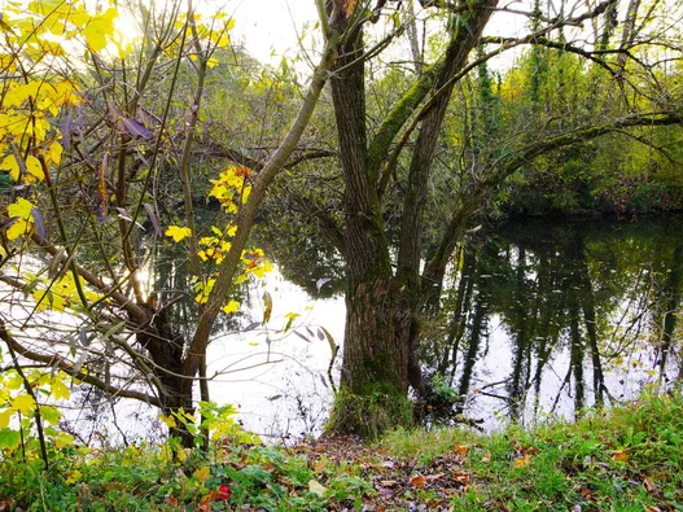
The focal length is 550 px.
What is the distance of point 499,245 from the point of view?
18.6 meters

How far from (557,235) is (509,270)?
19.8 feet

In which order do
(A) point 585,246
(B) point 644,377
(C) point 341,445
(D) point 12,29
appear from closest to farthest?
(D) point 12,29
(C) point 341,445
(B) point 644,377
(A) point 585,246

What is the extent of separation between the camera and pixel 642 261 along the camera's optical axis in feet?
49.7

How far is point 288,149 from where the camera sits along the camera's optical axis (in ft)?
9.06

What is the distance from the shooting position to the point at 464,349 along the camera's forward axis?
9.79m

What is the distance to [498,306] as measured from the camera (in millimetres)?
11936

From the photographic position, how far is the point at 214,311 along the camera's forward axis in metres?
2.83

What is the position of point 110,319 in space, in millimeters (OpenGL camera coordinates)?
(-1068, -294, -2494)

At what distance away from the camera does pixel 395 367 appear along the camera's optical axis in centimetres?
590

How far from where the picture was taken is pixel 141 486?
2.54 m

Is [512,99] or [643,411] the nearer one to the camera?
[643,411]

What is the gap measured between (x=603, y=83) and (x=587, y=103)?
33 centimetres

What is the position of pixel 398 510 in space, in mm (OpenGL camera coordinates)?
(276, -1236, -2669)

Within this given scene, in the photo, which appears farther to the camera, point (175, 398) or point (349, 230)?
point (349, 230)

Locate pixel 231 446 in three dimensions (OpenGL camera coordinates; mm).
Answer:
(-642, -1108, -3159)

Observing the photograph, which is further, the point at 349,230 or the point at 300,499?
the point at 349,230

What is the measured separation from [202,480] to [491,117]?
11.9 metres

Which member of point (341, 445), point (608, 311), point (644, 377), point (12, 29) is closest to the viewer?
point (12, 29)

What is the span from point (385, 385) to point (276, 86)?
3416 mm

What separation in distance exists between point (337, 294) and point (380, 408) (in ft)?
22.2

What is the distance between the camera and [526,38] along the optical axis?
15.2 ft

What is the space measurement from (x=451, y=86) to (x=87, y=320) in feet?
14.3
